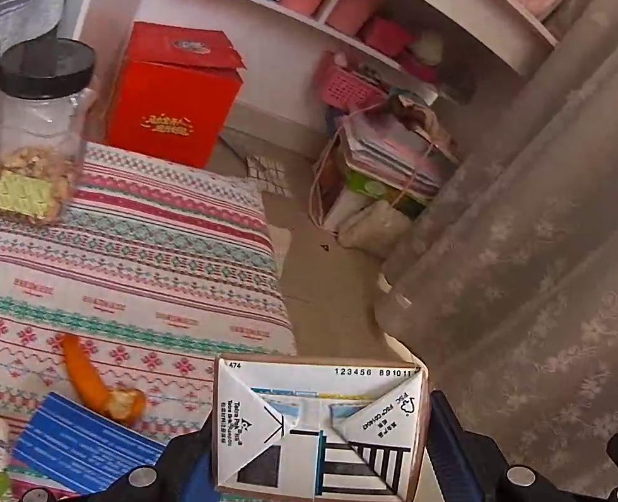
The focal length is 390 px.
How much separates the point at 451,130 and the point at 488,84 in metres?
0.183

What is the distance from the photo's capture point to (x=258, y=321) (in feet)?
1.244

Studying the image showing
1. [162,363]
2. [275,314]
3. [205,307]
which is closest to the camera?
[162,363]

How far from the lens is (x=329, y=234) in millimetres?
1040

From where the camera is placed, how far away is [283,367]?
8.6 centimetres

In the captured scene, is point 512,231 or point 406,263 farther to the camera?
point 406,263

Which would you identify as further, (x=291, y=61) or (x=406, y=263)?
(x=291, y=61)

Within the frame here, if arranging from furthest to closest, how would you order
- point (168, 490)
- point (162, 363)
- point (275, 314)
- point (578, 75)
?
point (578, 75) → point (275, 314) → point (162, 363) → point (168, 490)

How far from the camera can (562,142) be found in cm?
53.4

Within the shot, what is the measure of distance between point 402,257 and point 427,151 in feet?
0.876

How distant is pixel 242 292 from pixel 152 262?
0.320 feet

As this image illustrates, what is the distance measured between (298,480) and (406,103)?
91.4cm

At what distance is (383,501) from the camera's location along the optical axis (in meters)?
0.075

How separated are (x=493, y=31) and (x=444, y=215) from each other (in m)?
0.429

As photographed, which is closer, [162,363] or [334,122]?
[162,363]

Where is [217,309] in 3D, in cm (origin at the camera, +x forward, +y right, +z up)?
(36.6, -8.8, -5.5)

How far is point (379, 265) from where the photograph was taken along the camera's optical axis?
1.033m

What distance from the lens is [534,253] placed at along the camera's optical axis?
2.003 feet

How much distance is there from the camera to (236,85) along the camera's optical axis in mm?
768

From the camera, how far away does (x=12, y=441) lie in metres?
0.192

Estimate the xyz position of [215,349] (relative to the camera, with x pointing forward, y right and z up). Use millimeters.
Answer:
(334, -85, -86)

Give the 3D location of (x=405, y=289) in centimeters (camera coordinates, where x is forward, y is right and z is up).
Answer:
(79.6, 20.3, -7.9)

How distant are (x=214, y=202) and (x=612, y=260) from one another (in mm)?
524
